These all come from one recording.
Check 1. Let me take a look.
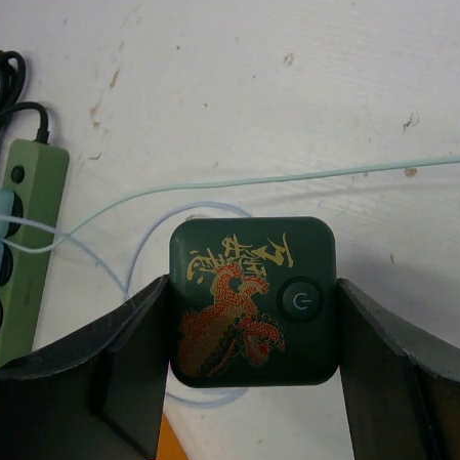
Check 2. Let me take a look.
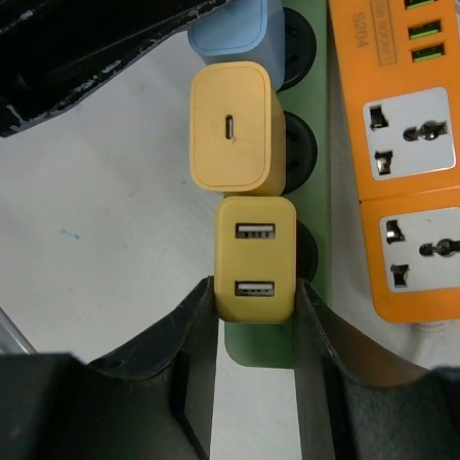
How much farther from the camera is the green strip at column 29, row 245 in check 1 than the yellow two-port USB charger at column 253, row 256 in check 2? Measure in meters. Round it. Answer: 0.21 m
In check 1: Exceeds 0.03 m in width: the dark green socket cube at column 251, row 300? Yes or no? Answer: yes
